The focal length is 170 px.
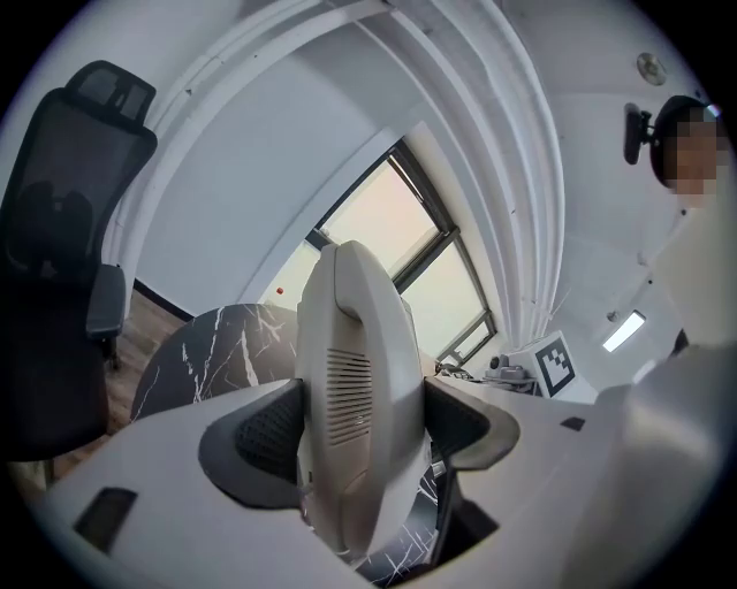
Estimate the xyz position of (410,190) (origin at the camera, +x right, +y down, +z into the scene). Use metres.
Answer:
(0.336, -0.801, 1.202)

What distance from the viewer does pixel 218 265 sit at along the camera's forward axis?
726 millimetres

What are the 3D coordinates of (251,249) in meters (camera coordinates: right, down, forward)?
(-0.579, -0.224, 0.760)

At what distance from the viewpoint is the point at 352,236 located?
1.278 metres

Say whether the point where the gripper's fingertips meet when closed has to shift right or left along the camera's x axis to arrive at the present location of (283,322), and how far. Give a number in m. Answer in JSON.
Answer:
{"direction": "left", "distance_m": 0.272}

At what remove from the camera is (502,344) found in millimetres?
2732

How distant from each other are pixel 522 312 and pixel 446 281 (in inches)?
52.97

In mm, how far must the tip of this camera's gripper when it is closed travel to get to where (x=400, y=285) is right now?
1452

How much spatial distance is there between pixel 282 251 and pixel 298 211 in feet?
0.721

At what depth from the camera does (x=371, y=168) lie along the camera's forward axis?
1038 mm

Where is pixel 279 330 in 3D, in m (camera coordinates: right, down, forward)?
(-0.258, 0.110, 0.470)

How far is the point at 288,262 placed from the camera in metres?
1.182

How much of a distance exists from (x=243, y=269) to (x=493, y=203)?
180.3 centimetres

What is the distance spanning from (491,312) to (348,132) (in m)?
2.869

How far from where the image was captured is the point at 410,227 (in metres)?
1.388

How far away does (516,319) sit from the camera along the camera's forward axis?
2213 mm

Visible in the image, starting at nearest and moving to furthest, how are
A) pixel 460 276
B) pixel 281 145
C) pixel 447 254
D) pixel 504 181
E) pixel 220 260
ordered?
1. pixel 281 145
2. pixel 220 260
3. pixel 504 181
4. pixel 447 254
5. pixel 460 276

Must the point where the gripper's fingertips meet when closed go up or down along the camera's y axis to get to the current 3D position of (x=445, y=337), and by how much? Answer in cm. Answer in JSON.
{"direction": "down", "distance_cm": 59.2}

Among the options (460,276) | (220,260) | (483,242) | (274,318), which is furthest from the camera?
(460,276)

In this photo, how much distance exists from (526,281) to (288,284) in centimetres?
225.8

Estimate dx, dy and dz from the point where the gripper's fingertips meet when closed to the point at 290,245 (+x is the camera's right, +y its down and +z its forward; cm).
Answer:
(-39.8, -29.9, 71.6)

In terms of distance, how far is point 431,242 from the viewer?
150.2 cm

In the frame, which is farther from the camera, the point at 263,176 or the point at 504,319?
the point at 504,319

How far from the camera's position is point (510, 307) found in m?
2.004

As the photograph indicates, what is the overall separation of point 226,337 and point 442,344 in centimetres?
264.8

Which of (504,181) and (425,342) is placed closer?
(504,181)

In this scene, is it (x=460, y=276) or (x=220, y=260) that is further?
(x=460, y=276)
